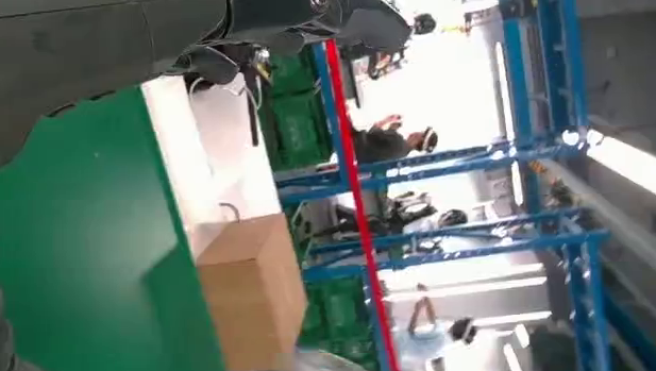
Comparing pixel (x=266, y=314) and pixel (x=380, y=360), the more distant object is pixel (x=380, y=360).
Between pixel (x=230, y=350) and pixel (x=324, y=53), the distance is 180.9 centimeters.
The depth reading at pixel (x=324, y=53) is 231.0 centimeters.
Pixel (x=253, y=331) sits 77.0 centimeters from the camera.
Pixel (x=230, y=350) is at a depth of 78.2 centimeters.
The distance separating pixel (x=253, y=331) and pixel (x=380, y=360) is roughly 240.7 centimeters.
